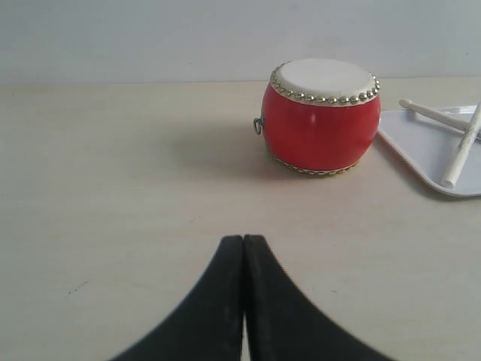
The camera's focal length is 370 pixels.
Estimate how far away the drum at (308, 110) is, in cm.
42.0
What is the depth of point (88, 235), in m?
0.356
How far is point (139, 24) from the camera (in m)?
0.600
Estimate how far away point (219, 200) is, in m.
0.399
